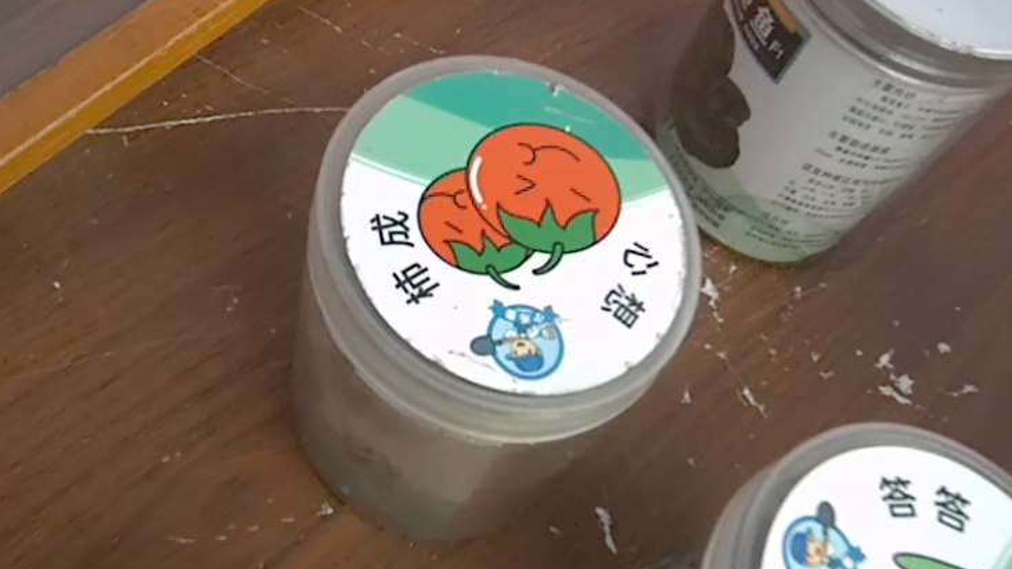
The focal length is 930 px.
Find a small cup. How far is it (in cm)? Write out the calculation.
Pixel: (501, 260)
Edges: (332, 139), (596, 431)
Span in pixels = √((596 - 332)² + (431 - 139)²) = 394 px
Real span ≈ 7.8 cm
Depth = focal length · real span / span in pixels = 930 · 7.8 / 394 = 18.4 cm
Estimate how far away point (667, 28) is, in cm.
35.2
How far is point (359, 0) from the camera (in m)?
0.323
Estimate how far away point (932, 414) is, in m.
0.305
